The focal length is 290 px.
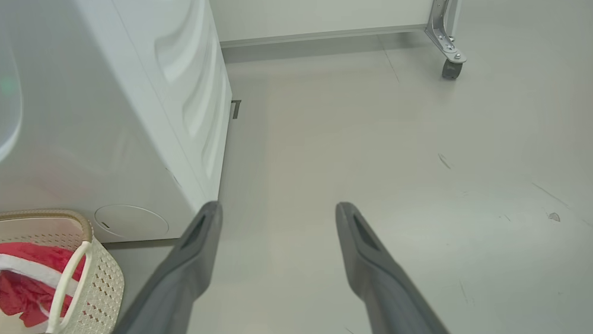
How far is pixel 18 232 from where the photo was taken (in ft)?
1.191

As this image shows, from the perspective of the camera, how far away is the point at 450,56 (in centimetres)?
73.1

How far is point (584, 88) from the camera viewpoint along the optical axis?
0.711 m

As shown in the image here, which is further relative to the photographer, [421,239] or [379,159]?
[379,159]

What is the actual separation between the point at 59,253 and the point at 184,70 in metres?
0.303

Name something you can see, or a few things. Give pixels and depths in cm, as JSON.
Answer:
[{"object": "small wheel", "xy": [450, 69], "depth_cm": 74.1}, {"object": "washing machine", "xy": [124, 89], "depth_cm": 24.5}]

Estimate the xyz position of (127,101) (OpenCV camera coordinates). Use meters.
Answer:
(-0.153, -0.060, 0.253)

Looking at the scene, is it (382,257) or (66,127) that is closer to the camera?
(382,257)

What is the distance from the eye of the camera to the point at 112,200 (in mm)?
354

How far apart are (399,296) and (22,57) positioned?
1.003 feet

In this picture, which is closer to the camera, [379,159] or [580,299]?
[580,299]

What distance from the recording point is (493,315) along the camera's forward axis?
391mm

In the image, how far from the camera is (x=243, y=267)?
0.436 meters

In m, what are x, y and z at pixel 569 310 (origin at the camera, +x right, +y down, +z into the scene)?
(0.361, 0.190, 0.393)

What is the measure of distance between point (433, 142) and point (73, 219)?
638 millimetres

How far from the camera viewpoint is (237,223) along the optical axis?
1.608 ft

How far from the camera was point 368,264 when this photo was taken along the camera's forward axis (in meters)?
0.078

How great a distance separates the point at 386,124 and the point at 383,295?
24.57 inches
